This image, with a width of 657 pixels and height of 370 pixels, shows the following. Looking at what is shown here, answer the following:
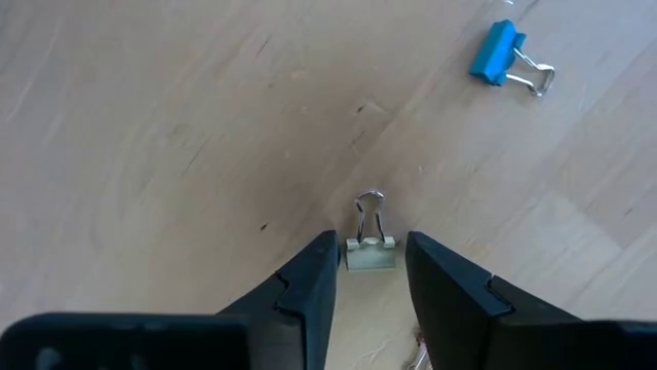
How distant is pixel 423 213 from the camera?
9.7cm

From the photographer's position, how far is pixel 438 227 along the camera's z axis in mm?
99

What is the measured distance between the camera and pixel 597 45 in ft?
0.280

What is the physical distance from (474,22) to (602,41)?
0.113 ft

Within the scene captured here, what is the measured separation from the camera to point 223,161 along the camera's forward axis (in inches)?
3.55

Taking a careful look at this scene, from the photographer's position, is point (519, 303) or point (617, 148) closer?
point (519, 303)

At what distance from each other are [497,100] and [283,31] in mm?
58

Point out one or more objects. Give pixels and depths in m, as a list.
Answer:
- small pale binder clip (371, 247): 0.098 m
- blue binder clip (497, 53): 0.083 m

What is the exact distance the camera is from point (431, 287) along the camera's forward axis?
3.14 inches

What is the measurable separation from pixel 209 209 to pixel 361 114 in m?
0.050

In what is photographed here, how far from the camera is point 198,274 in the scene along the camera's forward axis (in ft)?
0.329

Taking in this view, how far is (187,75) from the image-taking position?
83mm

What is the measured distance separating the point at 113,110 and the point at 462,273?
0.095 meters

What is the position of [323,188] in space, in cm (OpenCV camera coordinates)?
(-0.2, 0.0, 9.4)

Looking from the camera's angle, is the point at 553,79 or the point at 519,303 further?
the point at 553,79

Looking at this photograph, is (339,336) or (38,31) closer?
(38,31)

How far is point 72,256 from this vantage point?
0.097m

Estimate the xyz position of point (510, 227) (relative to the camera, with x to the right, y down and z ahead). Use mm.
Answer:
(54, 12, 100)
